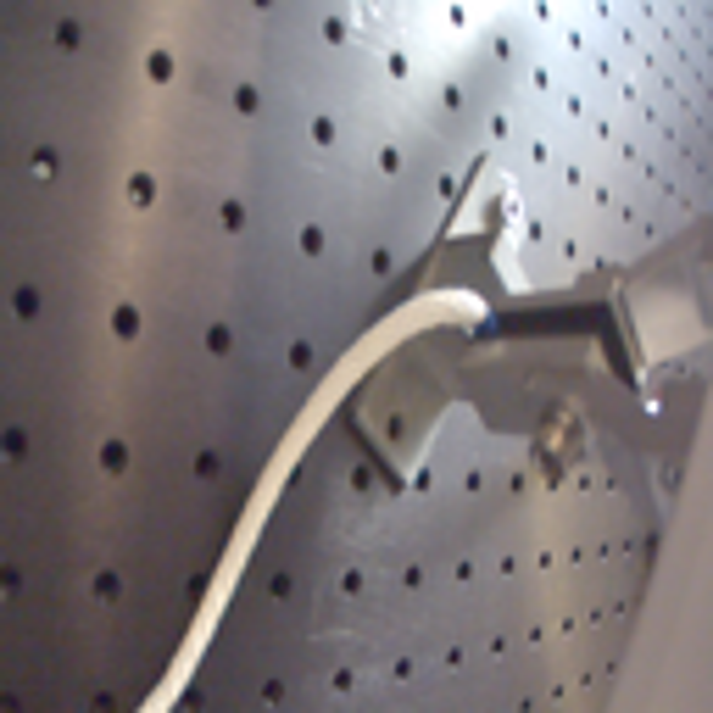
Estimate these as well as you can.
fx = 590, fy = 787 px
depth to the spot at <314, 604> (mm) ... 165
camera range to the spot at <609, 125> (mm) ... 256
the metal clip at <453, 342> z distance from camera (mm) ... 165
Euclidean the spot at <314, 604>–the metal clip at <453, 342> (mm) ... 70
